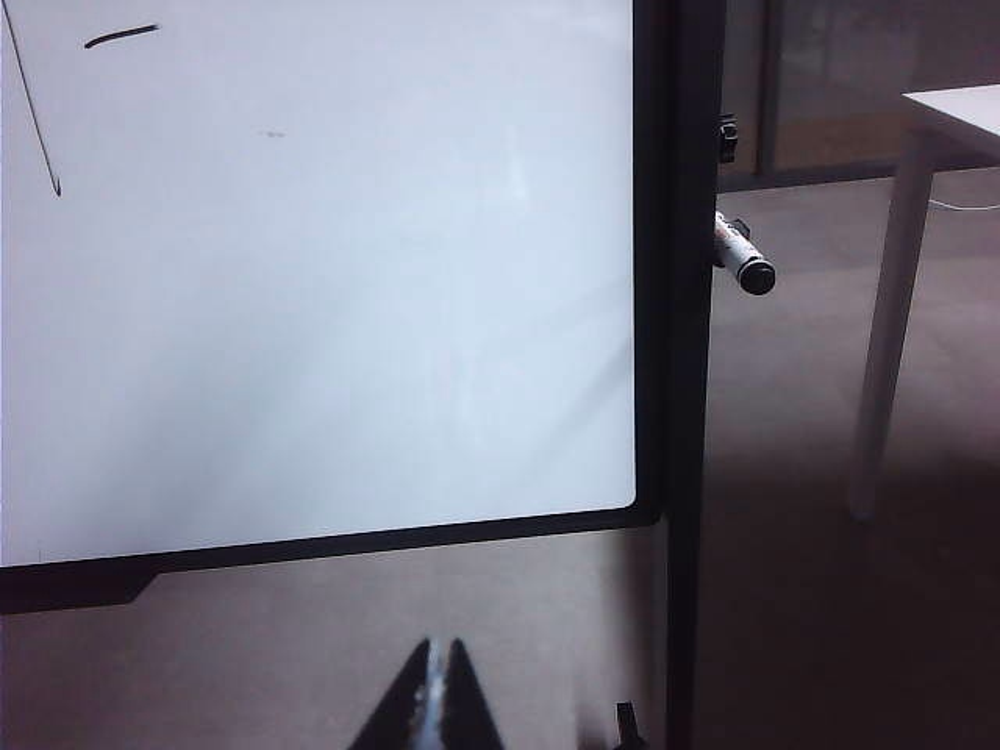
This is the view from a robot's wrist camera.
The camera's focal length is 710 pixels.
The gripper needs to line up with the marker pen at 738,255; what side-to-side move does that take (centimeters)? A rough figure will do. Answer: right 11 cm
After going 20 cm forward, am I still short of the marker pen at 738,255? Answer: yes
Is the dark upright post at 688,391 to the gripper's left or to its right? Answer: right
How far away does the dark upright post at 688,391 sit from the point where this was shot (centimeters)? A rough figure will do. Answer: around 40 cm
